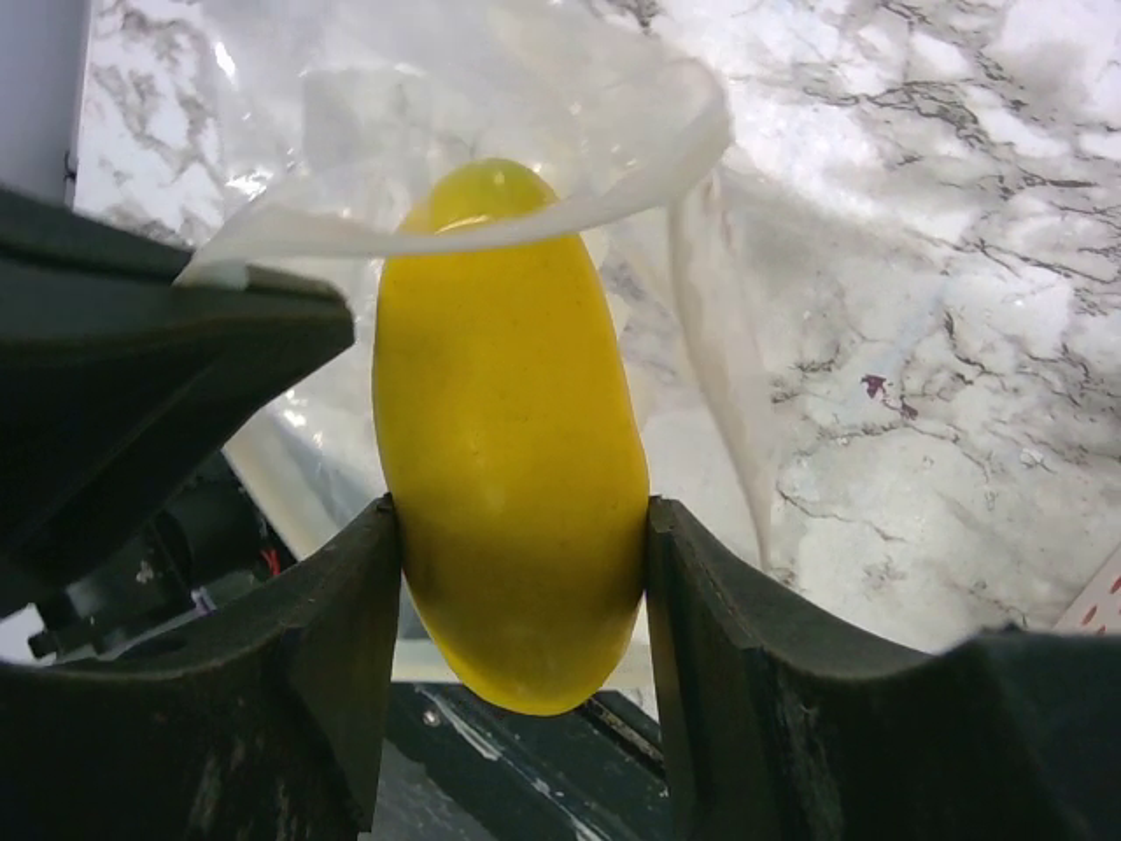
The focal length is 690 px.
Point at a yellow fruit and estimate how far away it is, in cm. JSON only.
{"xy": [503, 419], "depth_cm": 12.7}
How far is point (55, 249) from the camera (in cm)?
10.2
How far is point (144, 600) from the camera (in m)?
0.359
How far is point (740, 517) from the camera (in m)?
0.317
